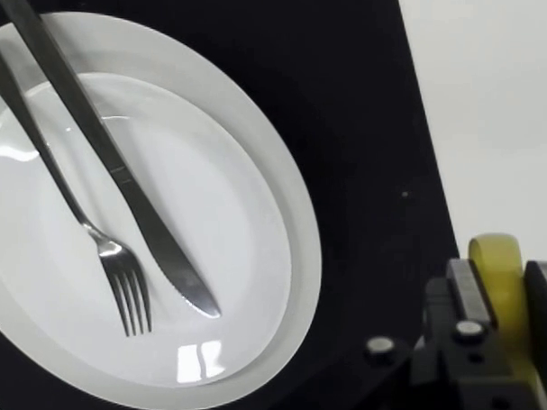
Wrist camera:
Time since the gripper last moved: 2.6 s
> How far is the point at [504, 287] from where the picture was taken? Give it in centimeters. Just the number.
15
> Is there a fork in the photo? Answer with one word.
Yes
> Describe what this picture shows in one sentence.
A knife and a fork rest on stacked white plates on a black surface, with part of a gripper with a yellow piece at the lower right.
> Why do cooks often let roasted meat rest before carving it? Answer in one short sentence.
Resting helps the meat keep more of its juices when it is cut.
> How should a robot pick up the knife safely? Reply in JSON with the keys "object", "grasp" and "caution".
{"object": "knife", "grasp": "hold it firmly by the handle", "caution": "keep the blade pointed away from people and avoid scraping the plate"}
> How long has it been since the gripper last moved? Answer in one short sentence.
The gripper last moved 2.6 seconds ago.
